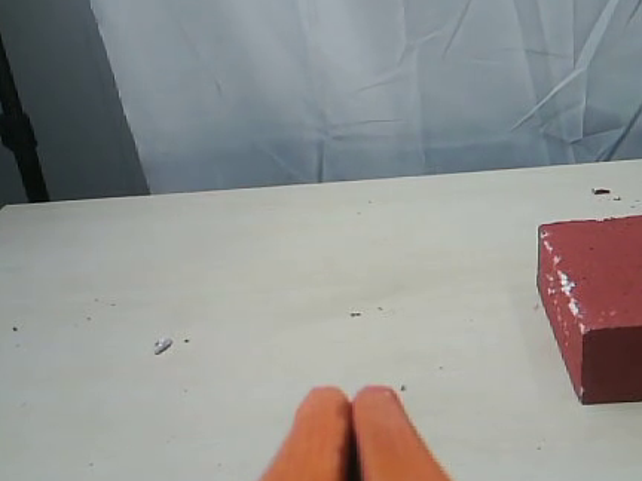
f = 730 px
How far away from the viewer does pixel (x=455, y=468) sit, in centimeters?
36.3
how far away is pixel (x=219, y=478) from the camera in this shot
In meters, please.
0.377
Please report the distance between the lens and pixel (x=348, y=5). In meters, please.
0.665
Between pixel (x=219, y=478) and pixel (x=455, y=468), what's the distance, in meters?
0.120
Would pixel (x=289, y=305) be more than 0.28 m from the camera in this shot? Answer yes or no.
yes
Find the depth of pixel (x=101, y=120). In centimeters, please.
77.2
